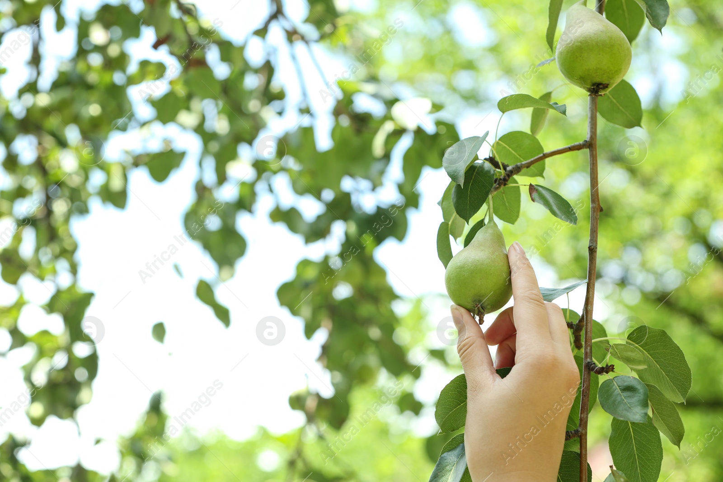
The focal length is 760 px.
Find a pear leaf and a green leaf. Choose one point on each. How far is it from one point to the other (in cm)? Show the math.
Pear leaf: pixel (526, 103), depth ≈ 56.0 cm
Green leaf: pixel (662, 362), depth ≈ 57.9 cm
Offset in the image plane ≈ 22.1 cm
Depth offset = 57.9 − 56.0 = 1.9 cm
Distance = √(offset in the image plane² + depth offset²) = √(22.1² + 1.9²) = 22.2 cm
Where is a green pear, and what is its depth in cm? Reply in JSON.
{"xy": [481, 272], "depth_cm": 53.0}
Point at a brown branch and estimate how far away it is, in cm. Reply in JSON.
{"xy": [534, 161], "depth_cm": 55.4}
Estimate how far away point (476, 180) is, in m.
0.557
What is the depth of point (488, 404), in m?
0.515
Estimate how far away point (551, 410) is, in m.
0.503
